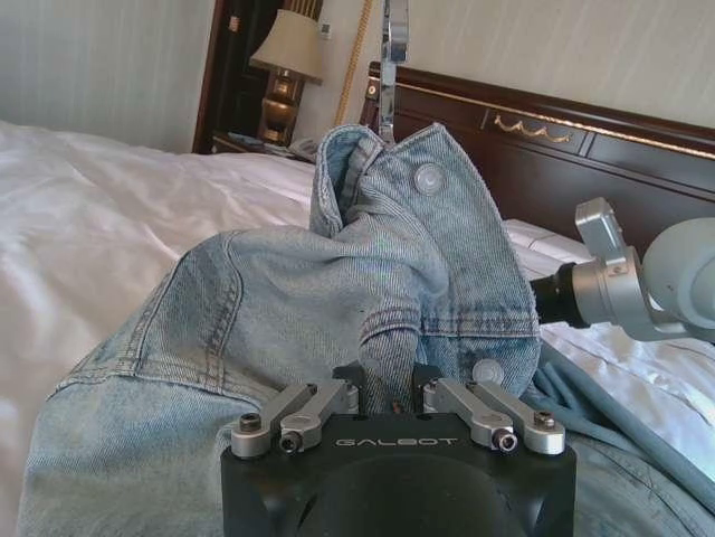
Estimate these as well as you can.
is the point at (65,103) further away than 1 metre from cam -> Yes
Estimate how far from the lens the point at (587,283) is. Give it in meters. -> 0.41
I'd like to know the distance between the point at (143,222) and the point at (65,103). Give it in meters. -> 2.91
